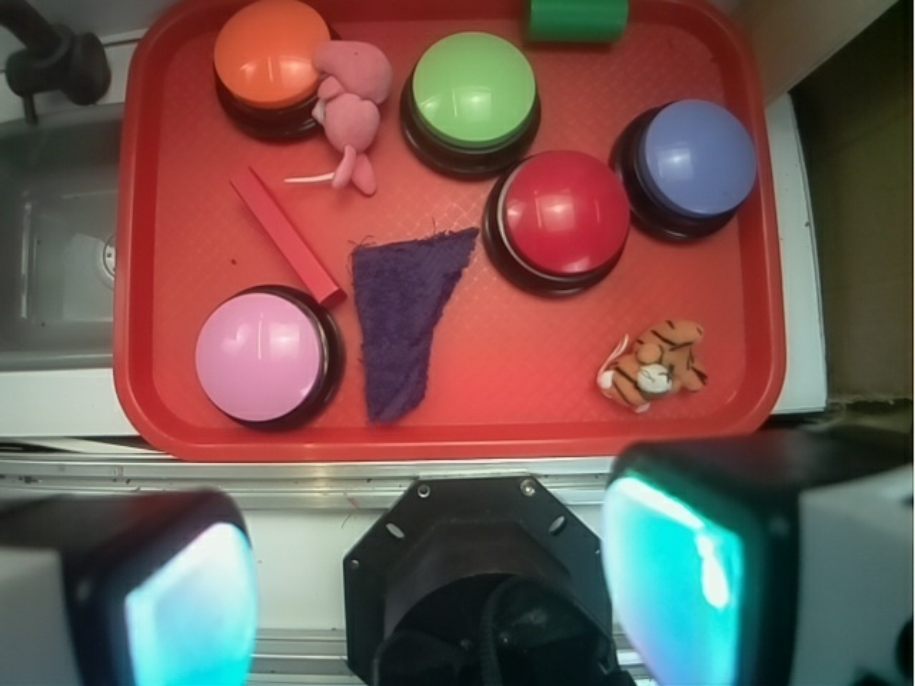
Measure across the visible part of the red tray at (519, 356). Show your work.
True size ≈ 40.5 cm
Edges: (119, 230), (775, 230)
Size in pixels = 775 - 119 = 656 px
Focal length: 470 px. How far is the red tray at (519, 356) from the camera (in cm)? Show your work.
Depth = focal length × true size / size in pixels = 470 × 40.5 / 656 = 29.0 cm
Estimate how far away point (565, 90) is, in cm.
30.1
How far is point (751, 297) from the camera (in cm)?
29.6
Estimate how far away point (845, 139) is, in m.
0.280
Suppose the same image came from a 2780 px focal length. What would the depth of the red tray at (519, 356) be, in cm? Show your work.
Depth = focal length × true size / size in pixels = 2780 × 40.5 / 656 = 171.6 cm
